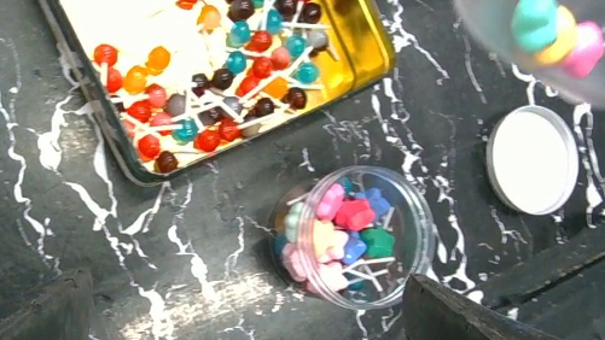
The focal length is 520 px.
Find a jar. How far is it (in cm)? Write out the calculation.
Location: (350, 221)
Opposite edges: (274, 241), (432, 235)
Size in pixels = sqrt((432 - 274)^2 + (241 - 235)^2) = 158 px
Physical size: about 9.5 cm
Depth = focal length * physical size / size in pixels = 520 * 9.5 / 158 = 31.3 cm
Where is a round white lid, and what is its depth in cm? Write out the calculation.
Location: (531, 145)
Opposite edges: (527, 107), (537, 213)
Size in pixels = sqrt((537 - 527)^2 + (213 - 107)^2) = 106 px
Physical size: about 8.5 cm
Depth = focal length * physical size / size in pixels = 520 * 8.5 / 106 = 41.7 cm
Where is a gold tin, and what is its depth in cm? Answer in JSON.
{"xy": [360, 42], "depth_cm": 33.0}
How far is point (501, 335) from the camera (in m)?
0.10
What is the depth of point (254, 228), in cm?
33.6
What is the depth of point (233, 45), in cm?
32.4
